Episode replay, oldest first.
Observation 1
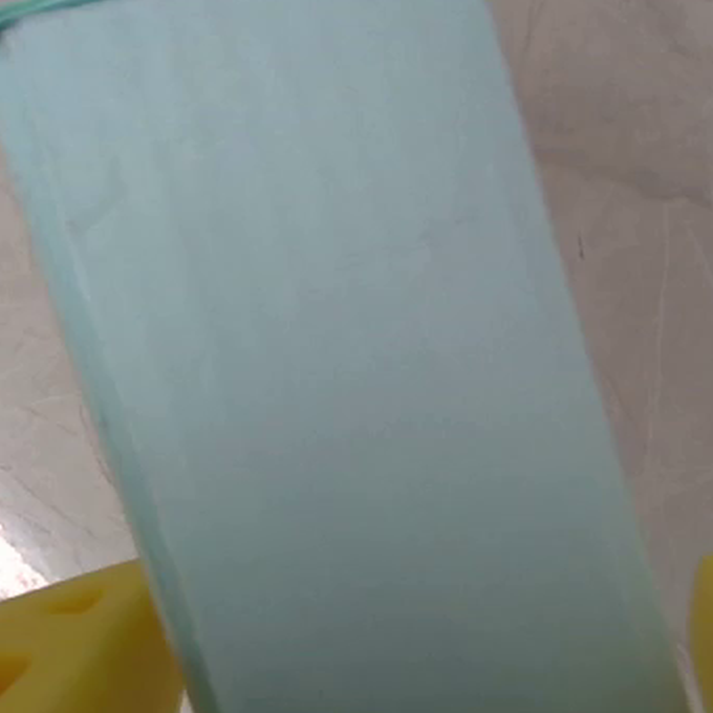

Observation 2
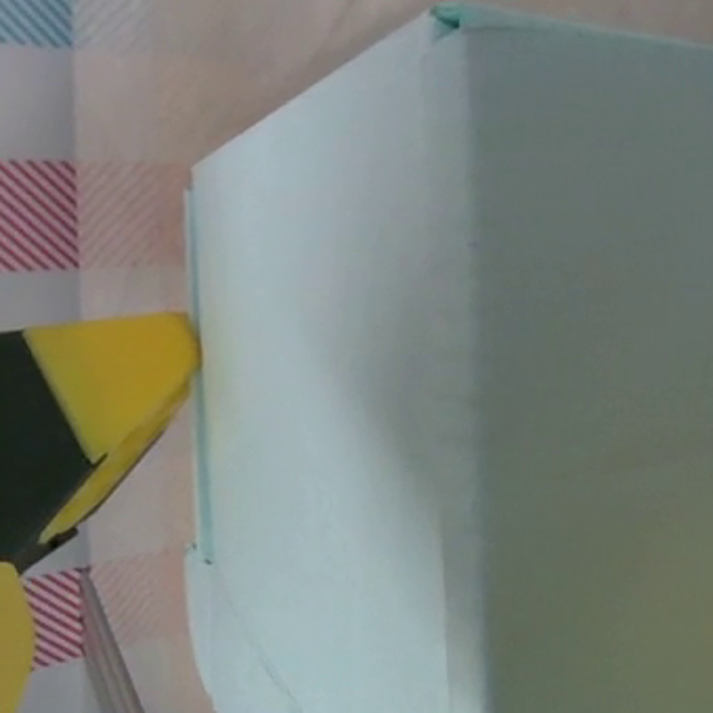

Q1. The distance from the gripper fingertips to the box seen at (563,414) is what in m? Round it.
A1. 0.03 m in a straight line.

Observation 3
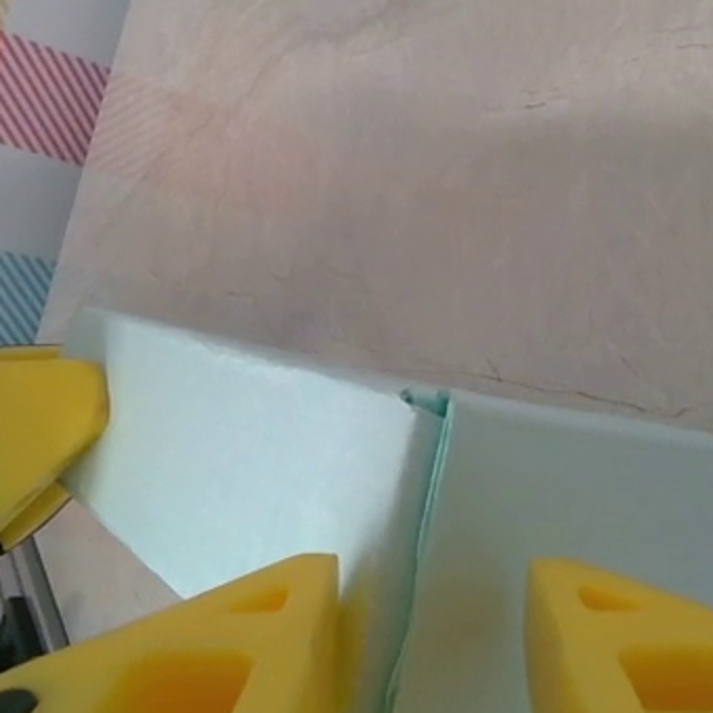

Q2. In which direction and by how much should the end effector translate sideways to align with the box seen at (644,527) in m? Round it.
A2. Just about 0.03 m right.

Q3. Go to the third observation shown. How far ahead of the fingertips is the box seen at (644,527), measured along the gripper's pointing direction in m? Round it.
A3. Close to 0.02 m.

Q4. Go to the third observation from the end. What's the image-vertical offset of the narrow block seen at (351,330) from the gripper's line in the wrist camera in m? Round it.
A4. Estimate: 0.04 m up.

